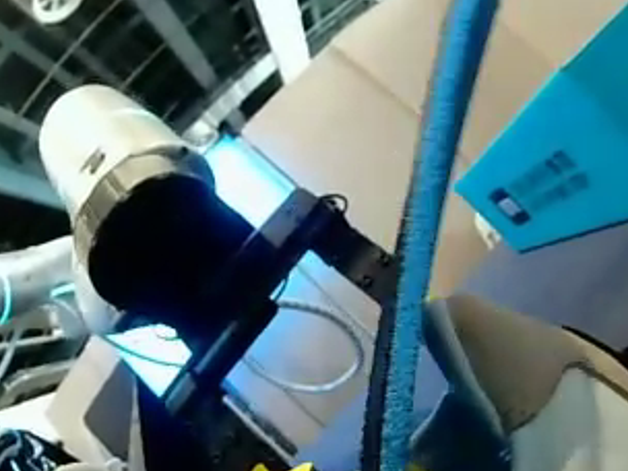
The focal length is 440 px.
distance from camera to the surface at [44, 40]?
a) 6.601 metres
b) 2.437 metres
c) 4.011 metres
c
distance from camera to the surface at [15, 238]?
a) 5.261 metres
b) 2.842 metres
a
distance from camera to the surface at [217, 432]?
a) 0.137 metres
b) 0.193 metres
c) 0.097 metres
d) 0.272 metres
b
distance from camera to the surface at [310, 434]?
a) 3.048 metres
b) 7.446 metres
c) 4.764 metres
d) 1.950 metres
d
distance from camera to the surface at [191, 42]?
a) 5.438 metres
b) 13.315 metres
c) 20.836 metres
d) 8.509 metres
a
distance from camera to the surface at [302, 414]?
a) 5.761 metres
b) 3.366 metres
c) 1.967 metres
c
